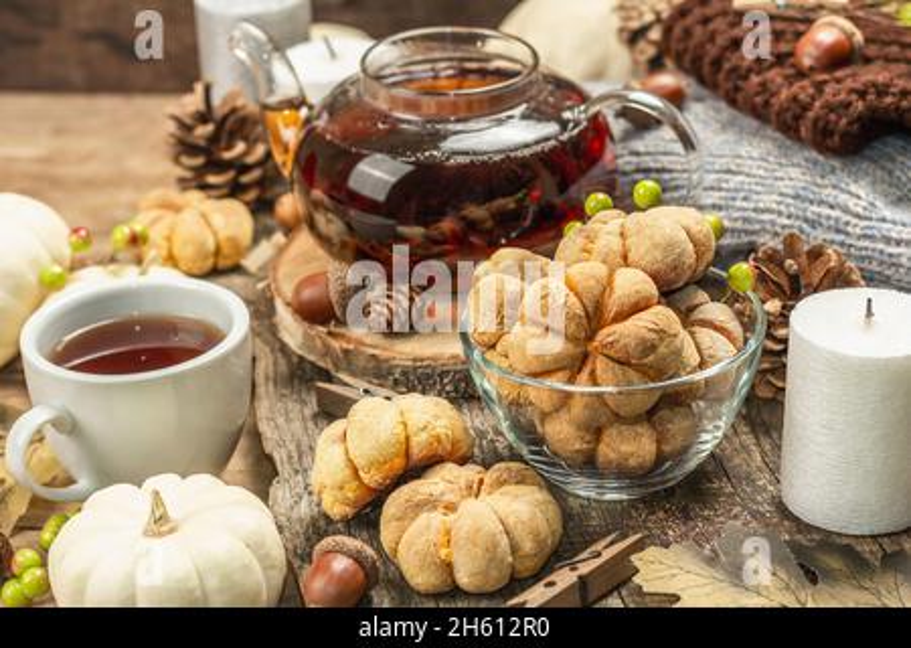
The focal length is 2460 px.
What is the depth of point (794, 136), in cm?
110.2
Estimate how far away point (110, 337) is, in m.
0.987
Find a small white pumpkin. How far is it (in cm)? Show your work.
Pixel: (169, 547)
Opposite edges: (49, 555), (280, 543)
Size in the image = sqrt((280 - 49)^2 + (555 - 543)^2) = 231 px
Physical size: about 8.3 cm
Depth = focal length * physical size / size in the image = 2460 * 8.3 / 231 = 88.4 cm
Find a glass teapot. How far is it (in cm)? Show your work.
Pixel: (442, 144)
Opposite edges: (268, 132), (697, 156)
Size in the image = sqrt((697 - 268)^2 + (156 - 132)^2) = 430 px
Physical size: about 18.4 cm
Depth = focal length * physical size / size in the image = 2460 * 18.4 / 430 = 105.3 cm
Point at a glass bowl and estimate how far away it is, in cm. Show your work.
Pixel: (626, 436)
Opposite edges: (509, 440), (752, 383)
Size in the image = sqrt((752 - 509)^2 + (440 - 383)^2) = 250 px
Physical size: about 9.5 cm
Depth = focal length * physical size / size in the image = 2460 * 9.5 / 250 = 93.5 cm
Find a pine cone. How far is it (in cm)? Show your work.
Pixel: (786, 294)
Opposite edges: (758, 395), (810, 246)
Size in the image = sqrt((810 - 758)^2 + (395 - 246)^2) = 158 px
Physical size: about 6.5 cm
Depth = focal length * physical size / size in the image = 2460 * 6.5 / 158 = 101.2 cm
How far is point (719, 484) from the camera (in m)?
0.970
